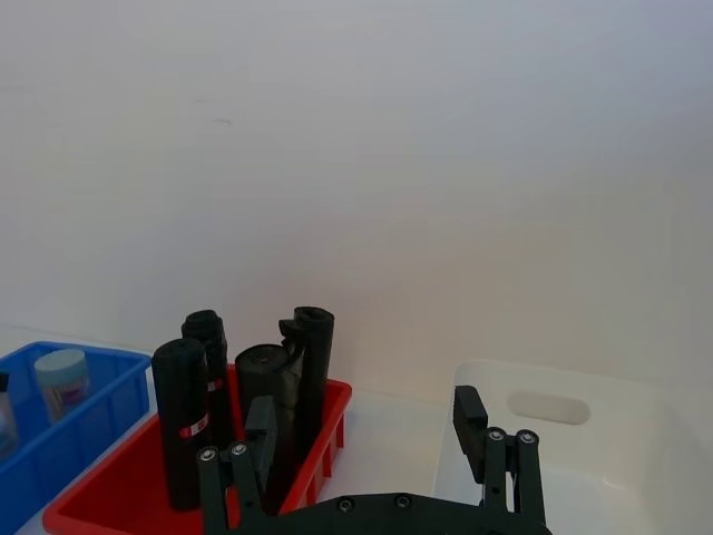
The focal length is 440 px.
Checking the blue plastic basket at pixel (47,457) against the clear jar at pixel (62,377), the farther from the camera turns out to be the clear jar.
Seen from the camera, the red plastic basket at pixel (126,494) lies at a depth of 0.387 metres.
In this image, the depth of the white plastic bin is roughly 0.419 metres.
